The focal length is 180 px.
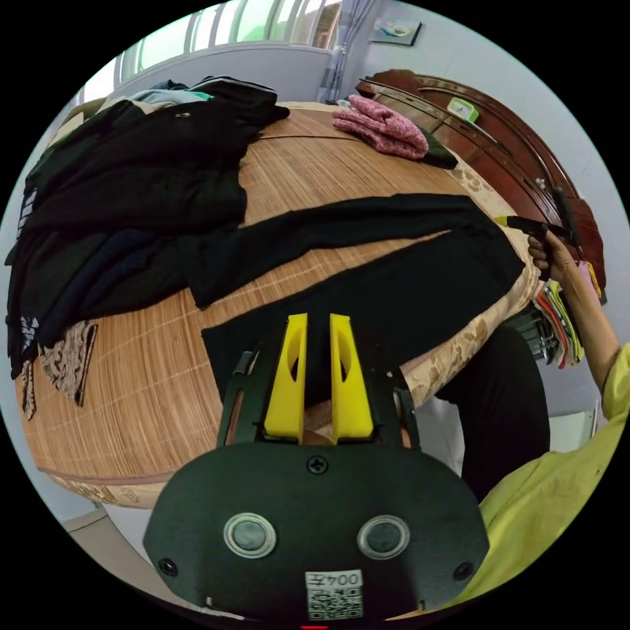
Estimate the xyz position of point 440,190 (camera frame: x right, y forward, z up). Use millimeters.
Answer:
(451, 482, 471)

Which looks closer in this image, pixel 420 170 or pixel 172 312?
pixel 172 312

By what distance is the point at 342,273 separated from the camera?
0.844 feet

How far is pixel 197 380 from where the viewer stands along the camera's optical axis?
0.593 ft

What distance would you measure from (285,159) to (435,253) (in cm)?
42.7

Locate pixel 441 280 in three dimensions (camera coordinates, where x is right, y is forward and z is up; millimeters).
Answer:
(225, 286, 72)

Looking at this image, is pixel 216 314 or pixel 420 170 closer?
pixel 216 314

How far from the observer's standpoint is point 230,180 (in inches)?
11.30

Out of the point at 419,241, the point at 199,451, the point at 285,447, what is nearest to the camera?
the point at 285,447

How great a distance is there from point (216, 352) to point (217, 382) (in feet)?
0.114

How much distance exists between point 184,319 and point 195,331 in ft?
0.082

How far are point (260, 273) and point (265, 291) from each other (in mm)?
29

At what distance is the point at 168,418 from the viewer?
0.156m

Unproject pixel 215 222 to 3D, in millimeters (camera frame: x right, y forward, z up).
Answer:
(-158, 242, 153)

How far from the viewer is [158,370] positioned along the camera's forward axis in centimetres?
17.3

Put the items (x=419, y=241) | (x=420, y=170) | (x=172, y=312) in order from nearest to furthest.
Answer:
1. (x=172, y=312)
2. (x=419, y=241)
3. (x=420, y=170)

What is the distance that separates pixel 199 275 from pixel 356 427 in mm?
246

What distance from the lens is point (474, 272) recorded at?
12.54 inches

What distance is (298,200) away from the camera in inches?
12.26

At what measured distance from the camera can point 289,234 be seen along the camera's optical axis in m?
0.261

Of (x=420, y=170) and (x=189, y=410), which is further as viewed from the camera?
(x=420, y=170)

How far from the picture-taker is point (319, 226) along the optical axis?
28.2 cm

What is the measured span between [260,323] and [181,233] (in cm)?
19.0
